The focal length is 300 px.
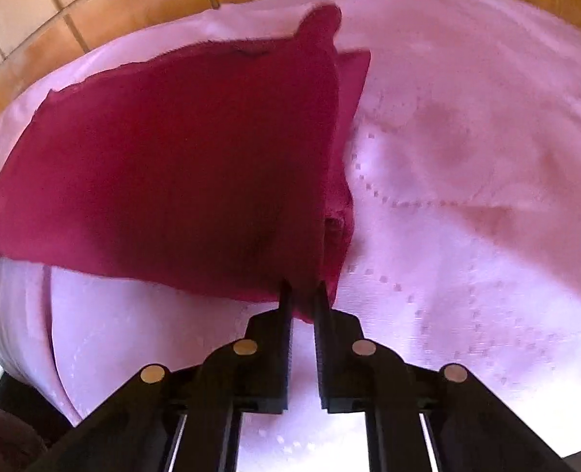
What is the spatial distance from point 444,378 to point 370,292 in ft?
0.265

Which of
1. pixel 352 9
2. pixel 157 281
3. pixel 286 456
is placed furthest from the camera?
pixel 352 9

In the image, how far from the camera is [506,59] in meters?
0.204

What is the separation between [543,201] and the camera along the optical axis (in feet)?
0.468

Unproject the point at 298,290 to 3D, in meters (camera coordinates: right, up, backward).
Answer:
(0.003, -0.023, -0.127)

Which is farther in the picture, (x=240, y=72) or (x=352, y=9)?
(x=352, y=9)

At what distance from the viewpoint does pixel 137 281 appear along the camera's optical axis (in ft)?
0.574

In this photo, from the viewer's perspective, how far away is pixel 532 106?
0.575 ft

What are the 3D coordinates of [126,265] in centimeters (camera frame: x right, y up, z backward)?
(-10.1, -1.9, -16.5)

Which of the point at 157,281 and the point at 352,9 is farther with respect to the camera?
the point at 352,9

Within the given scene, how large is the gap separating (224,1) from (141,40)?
0.167 metres

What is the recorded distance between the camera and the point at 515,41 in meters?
0.217

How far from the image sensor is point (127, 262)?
6.49 inches

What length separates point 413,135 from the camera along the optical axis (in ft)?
0.595

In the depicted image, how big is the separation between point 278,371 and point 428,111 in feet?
0.655

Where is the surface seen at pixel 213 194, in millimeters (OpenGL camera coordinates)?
(-43, 22, -160)

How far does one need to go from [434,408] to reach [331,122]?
0.141m

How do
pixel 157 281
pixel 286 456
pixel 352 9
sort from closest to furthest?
pixel 286 456
pixel 157 281
pixel 352 9

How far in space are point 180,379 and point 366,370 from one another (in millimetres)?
51

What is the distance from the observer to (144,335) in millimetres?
158

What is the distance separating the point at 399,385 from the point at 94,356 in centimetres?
18.8

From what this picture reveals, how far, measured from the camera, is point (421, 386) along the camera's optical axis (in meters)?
0.070
